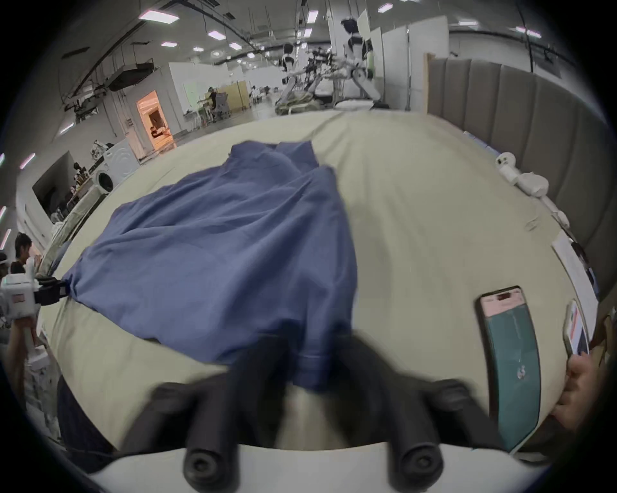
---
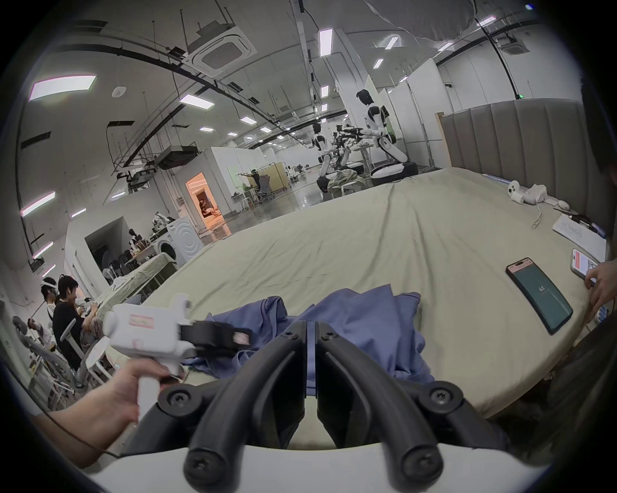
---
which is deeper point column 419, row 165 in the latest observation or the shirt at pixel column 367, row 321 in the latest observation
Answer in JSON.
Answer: {"value": "point column 419, row 165 in the latest observation"}
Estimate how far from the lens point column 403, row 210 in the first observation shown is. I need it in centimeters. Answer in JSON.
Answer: {"value_cm": 19.2}
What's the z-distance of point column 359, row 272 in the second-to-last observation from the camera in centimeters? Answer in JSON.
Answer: {"value_cm": 14.9}
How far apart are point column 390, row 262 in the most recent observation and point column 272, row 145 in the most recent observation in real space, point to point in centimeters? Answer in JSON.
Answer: {"value_cm": 854.6}
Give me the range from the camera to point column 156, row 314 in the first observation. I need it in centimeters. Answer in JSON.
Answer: {"value_cm": 11.0}
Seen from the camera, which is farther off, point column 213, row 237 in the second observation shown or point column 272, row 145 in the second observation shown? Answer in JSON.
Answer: {"value": "point column 272, row 145 in the second observation shown"}
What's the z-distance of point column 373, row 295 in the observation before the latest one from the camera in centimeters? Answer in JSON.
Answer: {"value_cm": 13.4}
